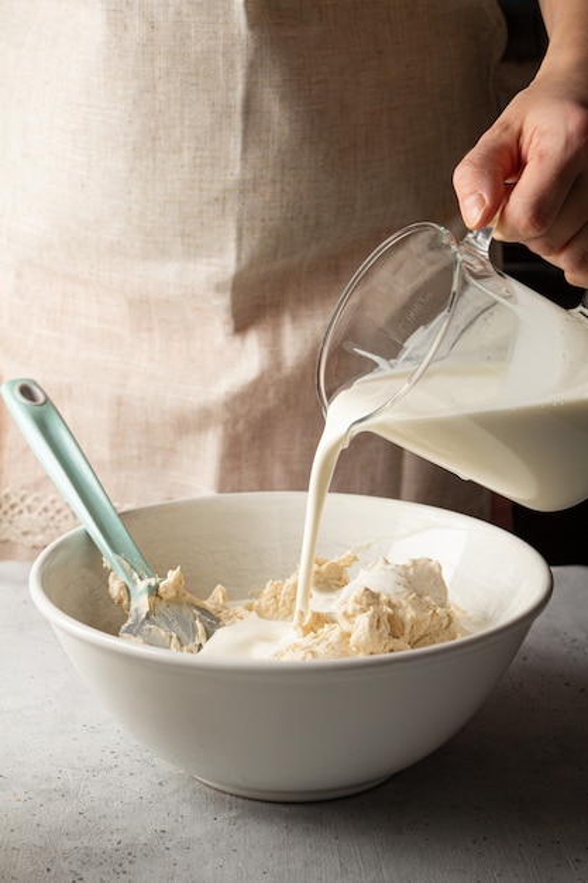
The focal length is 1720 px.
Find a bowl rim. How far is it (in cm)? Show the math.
Position in the image: (291, 665)
Edges: (37, 605), (549, 597)
Span in pixels = √((549 - 37)² + (605 - 597)²) = 512 px
True span ≈ 27.2 cm
Distance = focal length × true span / span in pixels = 1720 × 27.2 / 512 = 91.4 cm
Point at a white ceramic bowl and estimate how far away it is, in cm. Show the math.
Position in the image: (294, 700)
Edges: (65, 649), (526, 632)
Span in pixels = √((526 - 65)² + (649 - 632)²) = 461 px
True span ≈ 25.1 cm
Distance = focal length × true span / span in pixels = 1720 × 25.1 / 461 = 93.6 cm
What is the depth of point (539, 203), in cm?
107.1
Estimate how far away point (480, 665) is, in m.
0.929
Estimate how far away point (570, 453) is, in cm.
104.2
